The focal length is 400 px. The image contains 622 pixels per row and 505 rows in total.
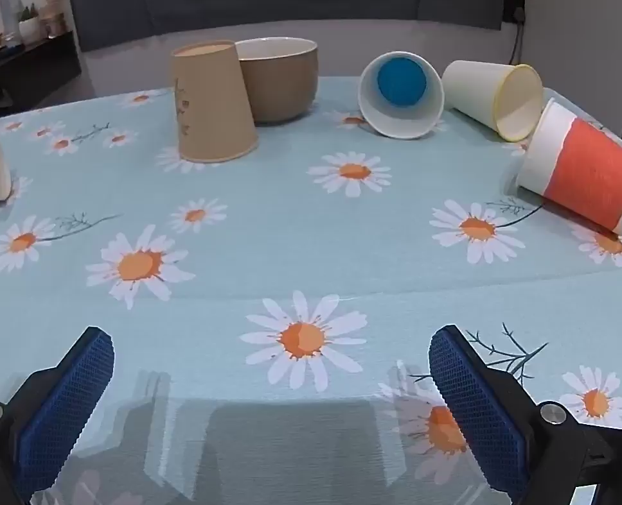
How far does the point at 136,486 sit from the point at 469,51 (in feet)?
3.646

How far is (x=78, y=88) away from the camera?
3.056ft

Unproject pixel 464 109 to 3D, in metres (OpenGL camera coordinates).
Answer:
(0.156, 0.138, -0.355)

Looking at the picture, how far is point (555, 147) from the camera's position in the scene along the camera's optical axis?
21.2cm

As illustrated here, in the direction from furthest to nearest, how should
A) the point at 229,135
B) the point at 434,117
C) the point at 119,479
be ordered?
the point at 434,117 > the point at 229,135 > the point at 119,479

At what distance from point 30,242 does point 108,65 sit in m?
0.919

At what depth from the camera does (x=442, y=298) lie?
0.189 metres

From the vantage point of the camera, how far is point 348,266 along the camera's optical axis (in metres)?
0.207

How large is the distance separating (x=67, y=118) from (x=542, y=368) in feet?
1.755

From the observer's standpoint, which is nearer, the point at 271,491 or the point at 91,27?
the point at 271,491

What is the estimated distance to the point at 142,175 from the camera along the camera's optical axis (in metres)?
0.285

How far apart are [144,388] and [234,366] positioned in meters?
0.040

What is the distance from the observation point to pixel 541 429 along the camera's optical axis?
0.217ft

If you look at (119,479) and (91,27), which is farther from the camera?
(91,27)

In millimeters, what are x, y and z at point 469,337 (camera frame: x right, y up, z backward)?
(74, -40, -170)

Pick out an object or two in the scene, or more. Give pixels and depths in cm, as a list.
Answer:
- brown cup (213, 101): 27.1 cm
- pale yellow cup (491, 98): 30.3 cm
- brown bowl (281, 79): 30.9 cm
- blue-lined cup (399, 101): 36.8 cm

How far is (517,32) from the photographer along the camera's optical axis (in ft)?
2.804

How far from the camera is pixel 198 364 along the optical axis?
16.1cm
